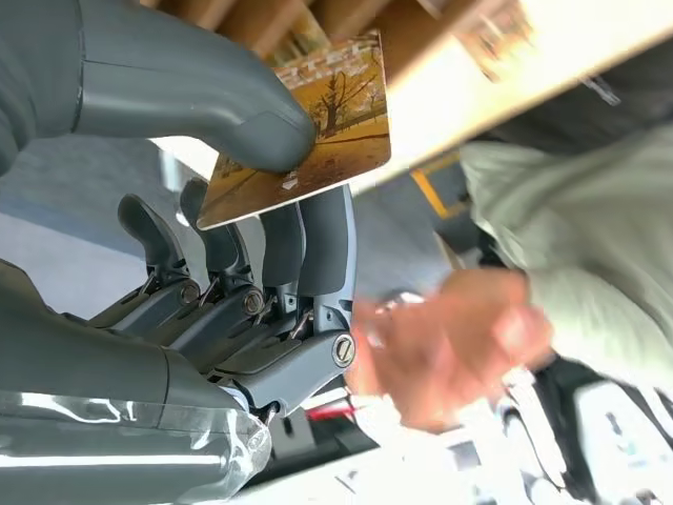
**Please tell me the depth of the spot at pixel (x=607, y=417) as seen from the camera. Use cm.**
162.7

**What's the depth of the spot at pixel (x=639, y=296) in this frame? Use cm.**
65.4

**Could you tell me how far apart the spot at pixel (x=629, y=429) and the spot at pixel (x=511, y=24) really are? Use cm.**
169.7

